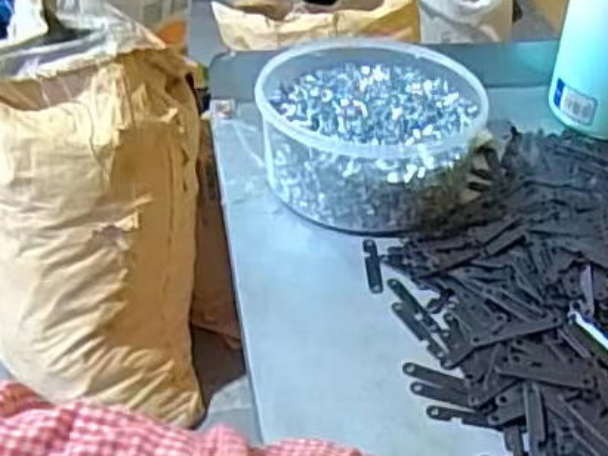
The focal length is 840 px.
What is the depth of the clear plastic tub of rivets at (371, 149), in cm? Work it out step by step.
Opposite edges: (261, 134), (489, 134)
True size ≈ 15.7 cm
Apparent size = 489 - 261 = 228 px
Depth = focal length × true size / apparent size = 840 × 15.7 / 228 = 57.8 cm
